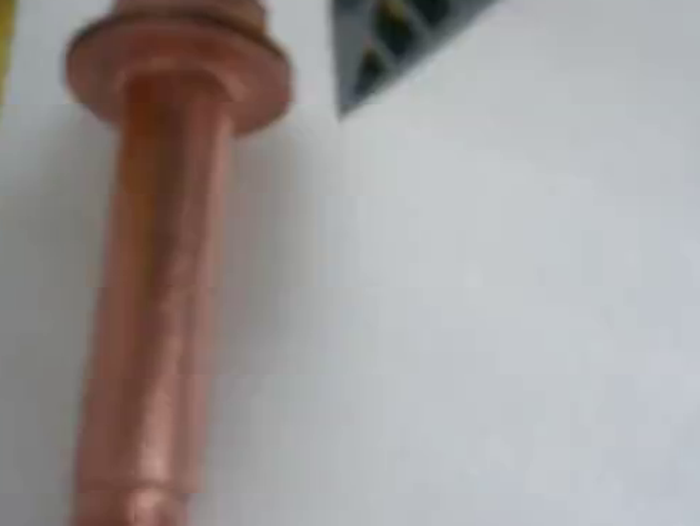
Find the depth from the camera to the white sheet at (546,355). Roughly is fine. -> Approximately 15 cm
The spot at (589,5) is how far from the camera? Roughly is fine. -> Approximately 12 cm
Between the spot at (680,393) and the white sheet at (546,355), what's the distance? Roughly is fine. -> Approximately 3 cm
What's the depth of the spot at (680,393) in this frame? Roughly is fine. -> Approximately 16 cm
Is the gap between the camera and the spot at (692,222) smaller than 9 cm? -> No
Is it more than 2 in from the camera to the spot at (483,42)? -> Yes
